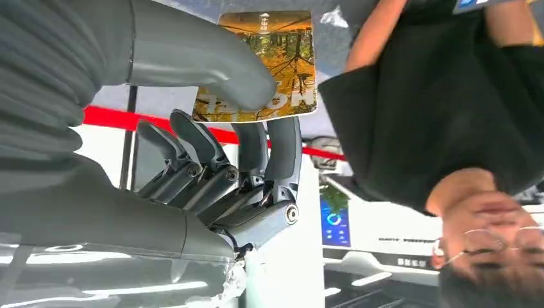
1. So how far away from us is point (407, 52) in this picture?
0.612 metres.
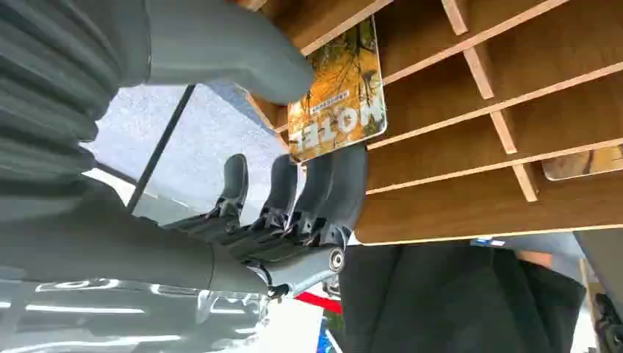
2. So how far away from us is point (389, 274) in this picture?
0.702 metres.
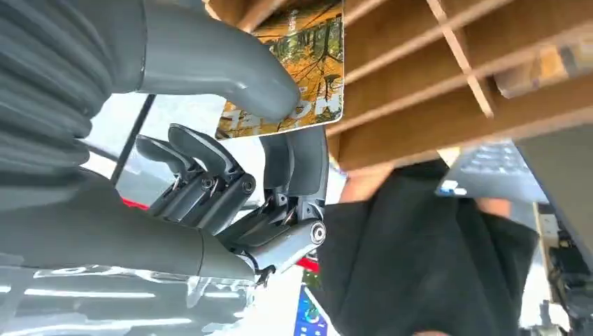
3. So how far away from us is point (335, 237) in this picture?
0.715 metres.
